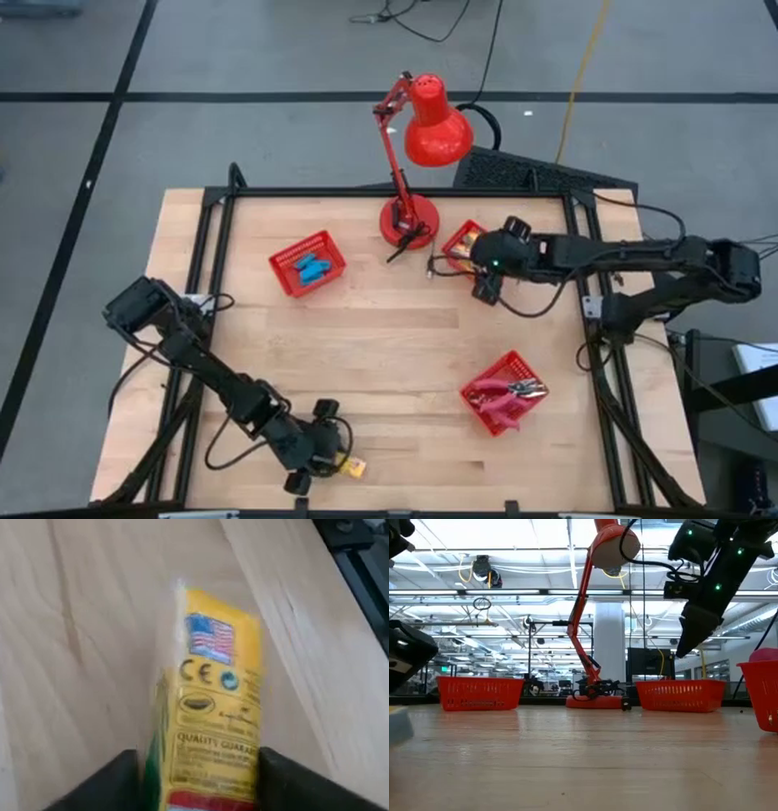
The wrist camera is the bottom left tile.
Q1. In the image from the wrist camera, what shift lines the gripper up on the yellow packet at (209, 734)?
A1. right by 0.002 m and up by 0.015 m

